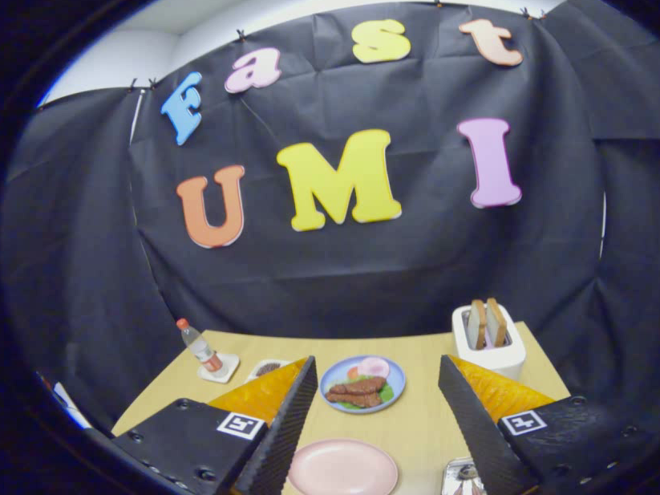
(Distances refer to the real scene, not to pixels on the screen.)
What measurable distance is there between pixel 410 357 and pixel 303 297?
428 mm

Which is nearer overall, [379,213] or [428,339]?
[428,339]

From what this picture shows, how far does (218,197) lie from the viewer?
86.7 centimetres

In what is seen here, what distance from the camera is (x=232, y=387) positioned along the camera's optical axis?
57.5cm

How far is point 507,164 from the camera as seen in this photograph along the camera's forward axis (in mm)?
594

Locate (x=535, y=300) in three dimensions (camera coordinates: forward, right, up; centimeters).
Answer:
(67.3, 70.2, -21.7)

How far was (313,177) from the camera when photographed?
30.16 inches

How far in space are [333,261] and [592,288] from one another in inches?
37.21

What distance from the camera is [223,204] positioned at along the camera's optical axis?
0.869 metres

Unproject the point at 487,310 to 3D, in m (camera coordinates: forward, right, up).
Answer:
(0.445, 0.319, -0.151)

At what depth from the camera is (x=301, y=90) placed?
0.684m

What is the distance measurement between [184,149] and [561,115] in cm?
138.8

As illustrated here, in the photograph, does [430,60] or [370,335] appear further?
[370,335]

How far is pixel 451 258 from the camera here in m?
0.718

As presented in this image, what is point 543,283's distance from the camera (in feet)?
2.127

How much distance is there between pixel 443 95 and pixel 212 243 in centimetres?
98.0

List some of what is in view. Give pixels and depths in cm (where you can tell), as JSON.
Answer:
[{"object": "small bottle", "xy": [198, 347], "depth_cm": 58.6}, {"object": "pink plate", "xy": [342, 472]}, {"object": "small wire cutlery holder", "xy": [463, 477]}, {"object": "white toaster", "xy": [488, 342], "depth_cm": 39.9}, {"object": "wooden table", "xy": [416, 429], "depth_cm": 36.2}, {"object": "little bowl", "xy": [266, 369]}]
